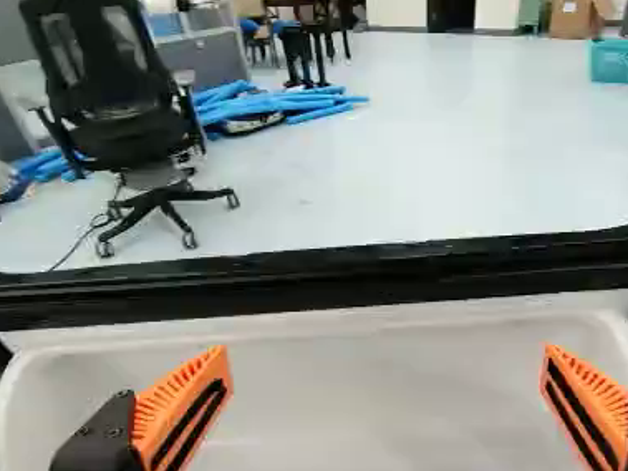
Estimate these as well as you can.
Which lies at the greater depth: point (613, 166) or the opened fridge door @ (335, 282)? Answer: point (613, 166)
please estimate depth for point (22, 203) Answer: 2.60 m
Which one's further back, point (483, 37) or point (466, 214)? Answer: point (483, 37)
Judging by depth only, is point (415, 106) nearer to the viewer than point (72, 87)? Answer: no
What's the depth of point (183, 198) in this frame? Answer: 2.10 m
